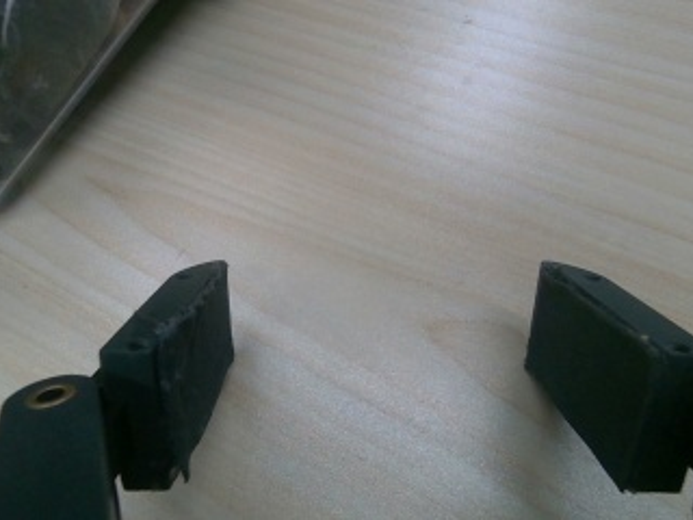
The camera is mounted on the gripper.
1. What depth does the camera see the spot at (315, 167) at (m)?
The spot at (315, 167) sits about 0.133 m away.
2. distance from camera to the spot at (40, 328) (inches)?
Roughly 4.2 in from the viewpoint.
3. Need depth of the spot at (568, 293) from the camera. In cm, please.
Looks like 7.9 cm.
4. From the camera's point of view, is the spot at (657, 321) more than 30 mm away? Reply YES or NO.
YES
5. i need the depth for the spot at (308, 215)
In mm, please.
It's 125 mm away.
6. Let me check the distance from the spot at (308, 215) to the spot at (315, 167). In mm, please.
I get 16 mm.
